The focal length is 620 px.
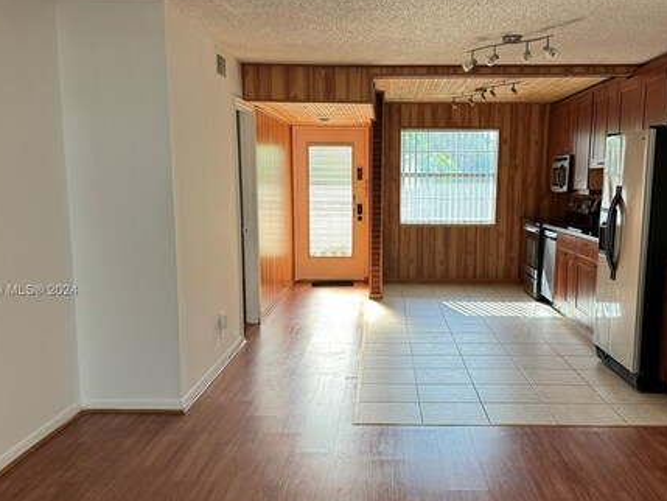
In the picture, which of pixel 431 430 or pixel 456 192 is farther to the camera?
pixel 456 192

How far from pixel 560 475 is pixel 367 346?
101 inches

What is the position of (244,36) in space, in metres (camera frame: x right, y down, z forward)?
(-0.61, -1.48, 4.46)

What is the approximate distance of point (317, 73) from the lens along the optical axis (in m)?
5.49

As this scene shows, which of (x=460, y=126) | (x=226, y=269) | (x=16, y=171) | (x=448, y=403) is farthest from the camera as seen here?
(x=460, y=126)

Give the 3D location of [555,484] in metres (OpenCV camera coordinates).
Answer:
(1.05, 1.11, 2.80)

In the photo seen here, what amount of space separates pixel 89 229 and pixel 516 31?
3.05 m

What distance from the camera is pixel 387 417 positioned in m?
3.68

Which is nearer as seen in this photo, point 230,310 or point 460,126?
point 230,310

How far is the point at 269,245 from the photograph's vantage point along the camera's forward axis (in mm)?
6972

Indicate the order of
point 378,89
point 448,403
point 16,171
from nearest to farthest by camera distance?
1. point 16,171
2. point 448,403
3. point 378,89

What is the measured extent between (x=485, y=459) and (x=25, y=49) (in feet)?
10.4

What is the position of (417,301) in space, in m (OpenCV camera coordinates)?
(1.01, 0.61, 7.29)

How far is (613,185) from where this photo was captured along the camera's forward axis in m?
4.49

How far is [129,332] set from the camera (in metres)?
3.82

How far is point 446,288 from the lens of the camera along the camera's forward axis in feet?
26.6

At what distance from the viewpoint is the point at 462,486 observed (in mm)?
2803

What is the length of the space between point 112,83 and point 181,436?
80.4 inches

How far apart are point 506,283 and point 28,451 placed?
21.2 feet

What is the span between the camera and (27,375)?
130 inches

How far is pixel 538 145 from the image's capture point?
8172 mm

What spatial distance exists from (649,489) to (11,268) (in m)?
3.25

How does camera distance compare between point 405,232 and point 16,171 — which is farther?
point 405,232
